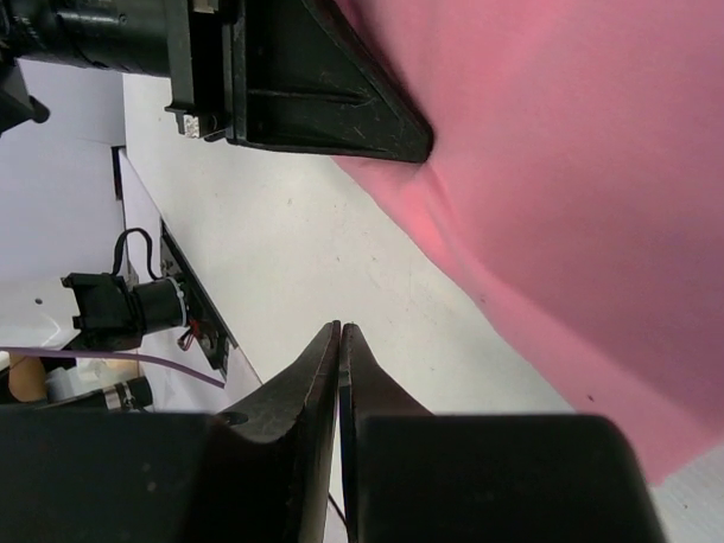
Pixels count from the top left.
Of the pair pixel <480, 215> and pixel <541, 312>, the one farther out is pixel <480, 215>.
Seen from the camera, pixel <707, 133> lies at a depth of 13.6 centimeters.
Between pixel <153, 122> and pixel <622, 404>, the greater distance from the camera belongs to pixel <153, 122>.
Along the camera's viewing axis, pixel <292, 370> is 10.2 centimeters out.
